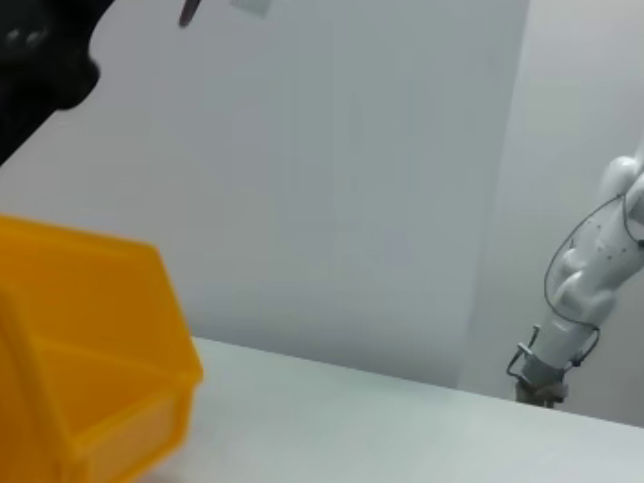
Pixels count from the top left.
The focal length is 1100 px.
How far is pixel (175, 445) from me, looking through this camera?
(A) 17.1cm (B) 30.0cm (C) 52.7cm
(C)

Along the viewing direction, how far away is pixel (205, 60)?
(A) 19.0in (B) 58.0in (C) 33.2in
(C)

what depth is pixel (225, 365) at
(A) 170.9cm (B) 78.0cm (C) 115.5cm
(B)

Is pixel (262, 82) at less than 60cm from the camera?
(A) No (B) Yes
(A)

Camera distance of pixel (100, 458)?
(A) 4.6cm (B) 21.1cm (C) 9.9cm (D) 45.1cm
(D)

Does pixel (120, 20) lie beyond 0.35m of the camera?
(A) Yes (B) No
(A)

